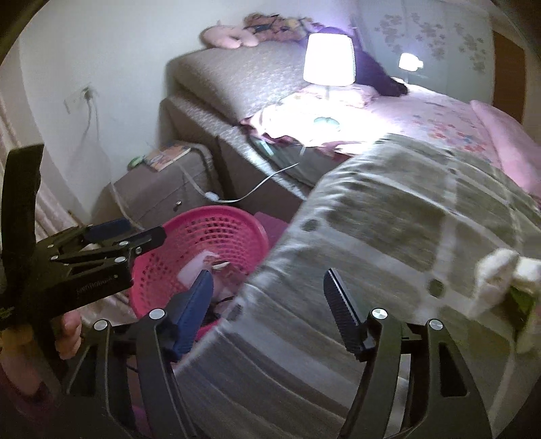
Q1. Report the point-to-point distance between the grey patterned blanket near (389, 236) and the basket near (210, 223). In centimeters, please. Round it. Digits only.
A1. 27

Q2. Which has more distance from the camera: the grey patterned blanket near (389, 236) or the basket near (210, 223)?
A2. basket

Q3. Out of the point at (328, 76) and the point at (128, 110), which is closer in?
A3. point at (328, 76)

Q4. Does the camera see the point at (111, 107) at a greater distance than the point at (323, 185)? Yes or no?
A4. Yes.

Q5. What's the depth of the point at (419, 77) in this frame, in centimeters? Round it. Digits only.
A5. 191

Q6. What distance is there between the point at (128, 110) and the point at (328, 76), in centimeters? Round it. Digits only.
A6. 92

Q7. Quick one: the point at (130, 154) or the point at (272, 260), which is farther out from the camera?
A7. point at (130, 154)

